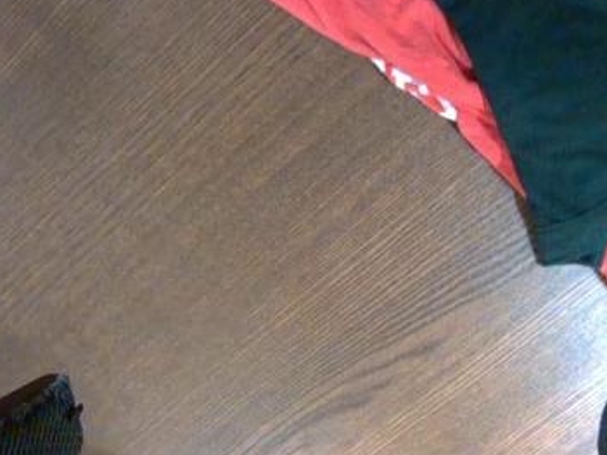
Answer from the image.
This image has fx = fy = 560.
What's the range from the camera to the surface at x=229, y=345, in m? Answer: 0.337 m.
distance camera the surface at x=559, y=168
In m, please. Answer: 0.275 m.
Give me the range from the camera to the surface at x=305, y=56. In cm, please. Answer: 30.4 cm.
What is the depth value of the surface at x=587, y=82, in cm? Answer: 26.4 cm.
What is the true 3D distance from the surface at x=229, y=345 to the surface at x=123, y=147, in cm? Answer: 12.9 cm.
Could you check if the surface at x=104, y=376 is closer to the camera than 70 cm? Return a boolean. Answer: True
